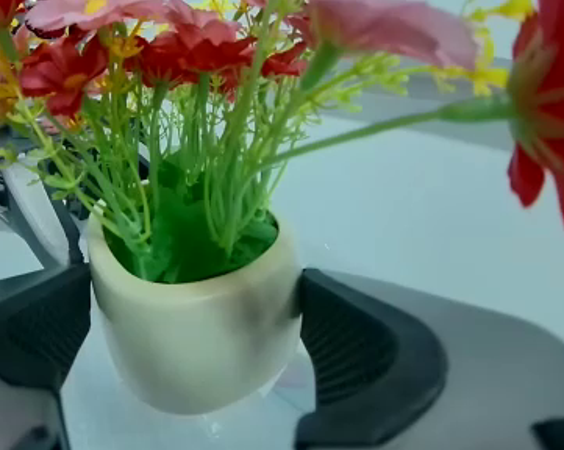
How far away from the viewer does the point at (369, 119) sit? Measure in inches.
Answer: 28.0 in
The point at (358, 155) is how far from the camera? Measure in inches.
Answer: 29.1 in
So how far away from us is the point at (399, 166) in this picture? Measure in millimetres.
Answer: 683 mm
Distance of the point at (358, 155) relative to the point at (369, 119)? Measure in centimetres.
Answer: 11.7 cm
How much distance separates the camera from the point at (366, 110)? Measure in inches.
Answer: 28.1 in
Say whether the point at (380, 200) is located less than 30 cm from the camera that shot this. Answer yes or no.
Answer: no
